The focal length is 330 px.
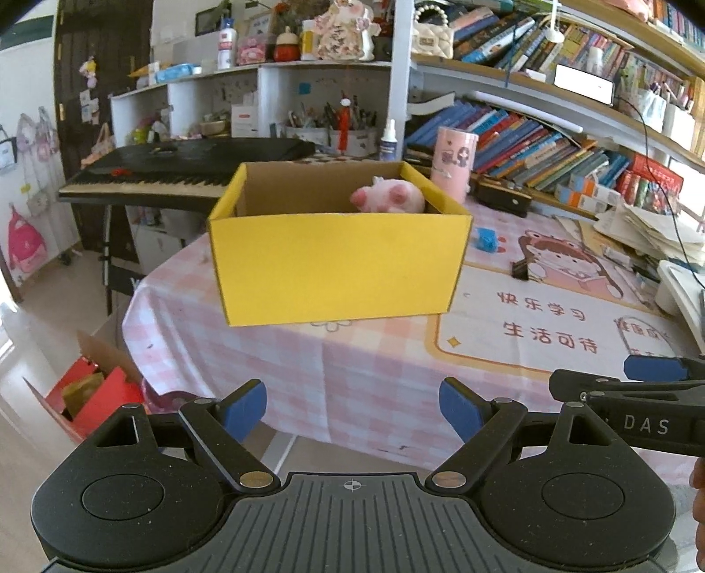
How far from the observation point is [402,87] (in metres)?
0.626

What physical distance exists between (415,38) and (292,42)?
33.3cm

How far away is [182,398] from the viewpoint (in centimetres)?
68.6

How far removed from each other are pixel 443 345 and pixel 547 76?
0.740 meters

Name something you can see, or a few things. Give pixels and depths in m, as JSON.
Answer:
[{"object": "pink plush", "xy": [390, 199], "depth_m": 0.340}, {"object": "yellow box", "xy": [335, 269], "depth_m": 0.289}]

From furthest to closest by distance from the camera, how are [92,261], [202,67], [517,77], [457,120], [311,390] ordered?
1. [92,261]
2. [202,67]
3. [457,120]
4. [517,77]
5. [311,390]

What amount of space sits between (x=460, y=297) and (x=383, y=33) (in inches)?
26.85

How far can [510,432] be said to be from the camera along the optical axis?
75mm

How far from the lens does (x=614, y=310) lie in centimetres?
38.1

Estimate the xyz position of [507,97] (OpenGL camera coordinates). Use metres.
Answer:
(0.413, 0.557, -0.689)

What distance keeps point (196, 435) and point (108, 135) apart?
6.316 ft

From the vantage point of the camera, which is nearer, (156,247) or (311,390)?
(311,390)

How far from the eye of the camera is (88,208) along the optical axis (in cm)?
159.8

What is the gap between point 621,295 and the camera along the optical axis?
1.382 feet

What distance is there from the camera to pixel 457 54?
1.929ft

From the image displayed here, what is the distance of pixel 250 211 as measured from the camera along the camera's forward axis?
17.43 inches

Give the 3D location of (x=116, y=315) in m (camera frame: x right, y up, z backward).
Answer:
(-0.994, -0.050, -1.114)

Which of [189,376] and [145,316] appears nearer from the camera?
[145,316]
